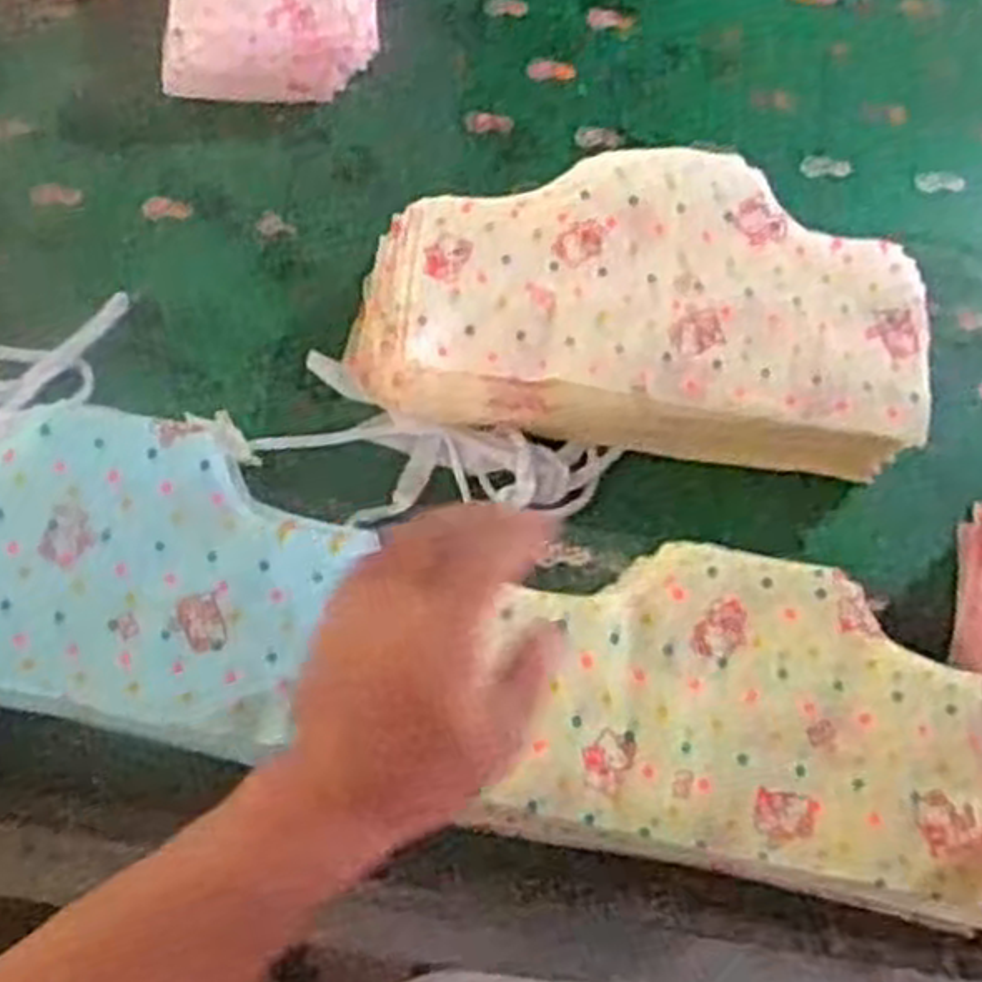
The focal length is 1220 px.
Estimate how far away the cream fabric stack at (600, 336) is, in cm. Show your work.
Endpoints: (372, 259), (931, 340)
True span ≈ 34.2 cm
Apparent span = sqrt((931 - 372)^2 + (340 - 259)^2) = 565 px
Depth = focal length * true span / apparent span = 1220 * 34.2 / 565 = 73.8 cm
